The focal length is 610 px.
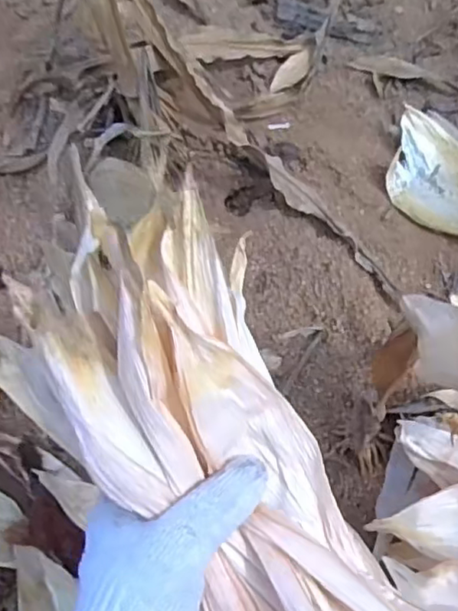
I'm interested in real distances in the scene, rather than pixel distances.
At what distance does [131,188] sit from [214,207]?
0.114 metres

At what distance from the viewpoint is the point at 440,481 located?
59.0 centimetres

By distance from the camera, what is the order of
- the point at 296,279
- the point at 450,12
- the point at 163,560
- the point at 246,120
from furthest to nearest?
the point at 450,12, the point at 246,120, the point at 296,279, the point at 163,560

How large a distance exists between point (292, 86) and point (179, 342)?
738 mm

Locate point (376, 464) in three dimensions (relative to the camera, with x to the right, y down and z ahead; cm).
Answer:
(15.9, 17.1, 63.2)

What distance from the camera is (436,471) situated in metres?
0.590

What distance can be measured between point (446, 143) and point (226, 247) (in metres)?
0.341

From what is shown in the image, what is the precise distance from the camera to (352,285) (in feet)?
2.326

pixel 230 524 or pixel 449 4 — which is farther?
pixel 449 4

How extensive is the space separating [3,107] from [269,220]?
0.411m

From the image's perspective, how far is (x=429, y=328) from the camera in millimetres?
419

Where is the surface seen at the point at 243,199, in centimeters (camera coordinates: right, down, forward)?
(2.3, -12.9, 82.0)

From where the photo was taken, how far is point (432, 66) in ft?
3.104

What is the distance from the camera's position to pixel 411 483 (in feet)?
2.036

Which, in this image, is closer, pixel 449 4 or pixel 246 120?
pixel 246 120

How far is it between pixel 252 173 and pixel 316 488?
1.889 feet

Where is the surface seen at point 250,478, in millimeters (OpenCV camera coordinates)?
(10, 83, 288)

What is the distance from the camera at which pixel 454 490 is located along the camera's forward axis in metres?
0.574

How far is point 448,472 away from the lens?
23.06 inches

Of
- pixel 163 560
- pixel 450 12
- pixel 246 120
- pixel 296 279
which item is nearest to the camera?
pixel 163 560

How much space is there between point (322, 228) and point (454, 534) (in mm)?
395

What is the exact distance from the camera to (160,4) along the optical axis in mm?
1013

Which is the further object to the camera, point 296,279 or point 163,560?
point 296,279
